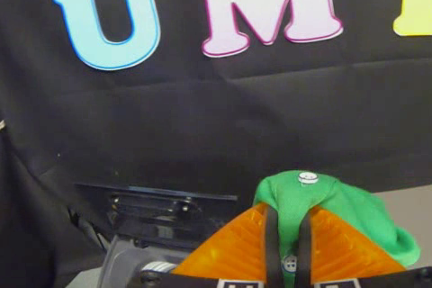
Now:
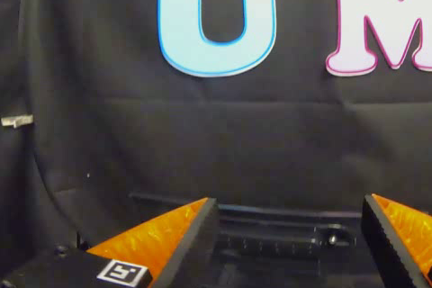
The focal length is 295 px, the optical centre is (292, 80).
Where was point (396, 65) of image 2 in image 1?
[269, 41]
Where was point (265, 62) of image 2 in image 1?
[156, 53]
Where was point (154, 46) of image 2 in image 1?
[71, 51]
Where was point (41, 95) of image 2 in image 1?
[4, 102]
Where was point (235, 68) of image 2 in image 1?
[134, 61]
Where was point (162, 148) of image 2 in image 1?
[101, 128]
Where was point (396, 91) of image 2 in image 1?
[277, 62]
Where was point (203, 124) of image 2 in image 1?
[124, 107]
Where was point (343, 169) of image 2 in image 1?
[239, 131]
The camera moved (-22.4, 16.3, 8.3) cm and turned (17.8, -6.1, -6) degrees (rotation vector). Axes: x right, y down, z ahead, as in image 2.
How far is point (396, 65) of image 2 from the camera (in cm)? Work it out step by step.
Same point in image 1: (269, 41)
Lens distortion: too large to triangulate
Depth by eye ≈ 67.1 cm
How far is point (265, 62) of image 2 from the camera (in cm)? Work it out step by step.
Same point in image 1: (156, 53)
Lens distortion: too large to triangulate
Depth by eye ≈ 67.4 cm
